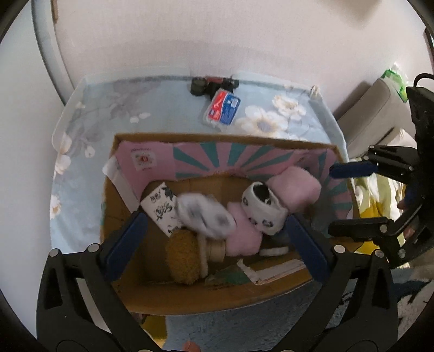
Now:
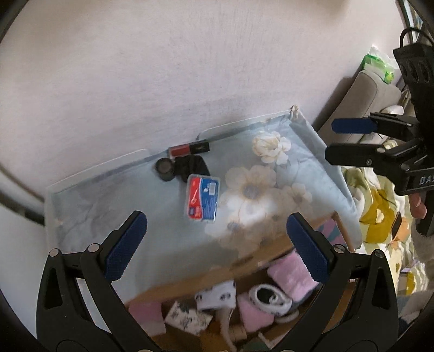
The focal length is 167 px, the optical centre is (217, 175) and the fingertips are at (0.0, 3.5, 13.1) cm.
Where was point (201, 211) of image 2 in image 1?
[220, 115]
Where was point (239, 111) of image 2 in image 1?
[269, 67]
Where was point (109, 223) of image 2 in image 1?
[131, 111]
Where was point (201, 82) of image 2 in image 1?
[248, 29]
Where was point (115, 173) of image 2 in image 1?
[154, 81]
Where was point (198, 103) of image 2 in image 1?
[241, 45]
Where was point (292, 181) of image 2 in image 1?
[301, 135]
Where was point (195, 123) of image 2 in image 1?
[233, 62]
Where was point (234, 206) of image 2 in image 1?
[247, 129]
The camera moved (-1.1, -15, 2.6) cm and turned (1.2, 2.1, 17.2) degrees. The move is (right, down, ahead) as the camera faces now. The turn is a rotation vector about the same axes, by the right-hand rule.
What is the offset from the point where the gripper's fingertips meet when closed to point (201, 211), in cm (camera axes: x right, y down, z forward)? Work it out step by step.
Match in image 1: (220, 115)
Lens distortion: small
With the camera's turn undone = (220, 115) rotated by (-1.2, -2.1, -17.2) degrees = (197, 121)
Disparity in y = 121 − 211 = -90 px
Pixels from centre = 121 − 175 = -54 px
Depth = (focal length × move down − pixels from centre × move ahead) / disparity = (167 × (-15) − (-54) × 2.6) / (-90) = (-2505 − (-140.4)) / (-90) = -2364.6 / (-90) = 26.3 cm
Right of the camera = (x − centre x) × depth / focal length = (201 − 217) × 26.3 / 167 = -2.5 cm
Down from the camera = (y − centre y) × depth / focal length = (211 − 175) × 26.3 / 167 = 5.7 cm
Offset = (right, down, depth) − fingertips = (-2.5, 5.7, 26.3) − (0.0, 3.5, 13.1) = (-2.5, 2.2, 13.2) cm
Between the fingers? no
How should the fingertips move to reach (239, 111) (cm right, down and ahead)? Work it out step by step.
Match in image 1: (269, 67)
Lens distortion: too large to triangulate
Depth by eye ≈ 29.8 cm
Right of the camera ≈ 4.1 cm
Down from the camera ≈ -12.3 cm
Offset = (right, down, depth) − fingertips = (4.1, -12.3, 29.8) − (0.0, 3.5, 13.1) = (4.1, -15.8, 16.7) cm
Between the fingers? no
